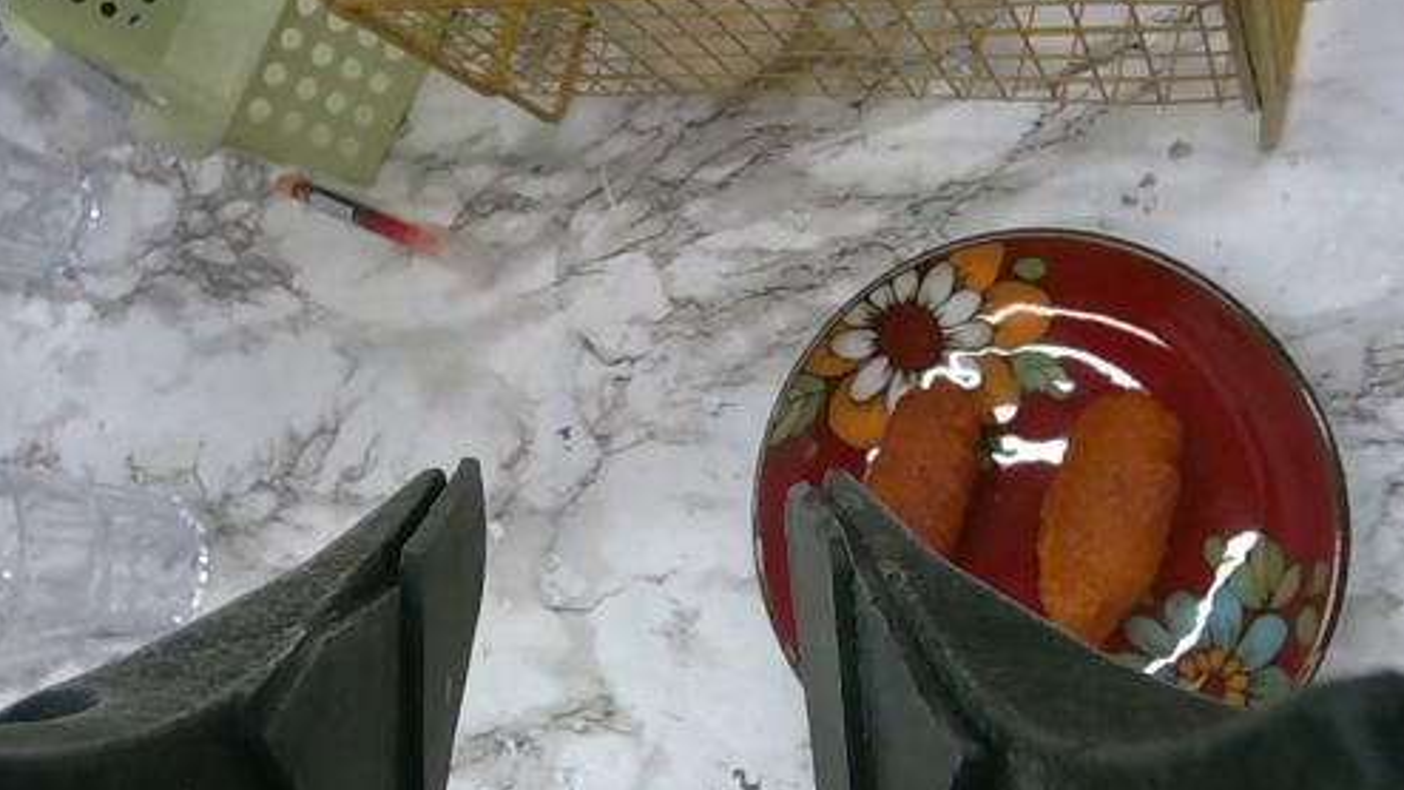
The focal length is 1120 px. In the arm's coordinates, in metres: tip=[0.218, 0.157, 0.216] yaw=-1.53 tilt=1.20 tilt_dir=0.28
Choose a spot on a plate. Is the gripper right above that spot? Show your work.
Plate: at (1047, 316)
Where the gripper would land: (1035, 574)
Offset right in the image ~ 0.011 m
Offset up in the image ~ 0.072 m
Image right, in the arm's axes = (cos(yaw), sin(yaw)) = (cos(-1.53), sin(-1.53)) = (0.041, -0.999)
Image up, in the arm's axes = (-sin(yaw), cos(yaw)) = (0.999, 0.041)
Move = offset right * image right + offset up * image up = 0.011 * (0.041, -0.999) + 0.072 * (0.999, 0.041) = (0.072, -0.008) m
Target = tip + move = (0.218, 0.157) + (0.072, -0.008) = (0.290, 0.149) m
Distance to move = sqrt(0.072**2 + (-0.008)**2) = 0.072 m
Lined up (within 0.02 m)? 0.072 >= 0.02, so no
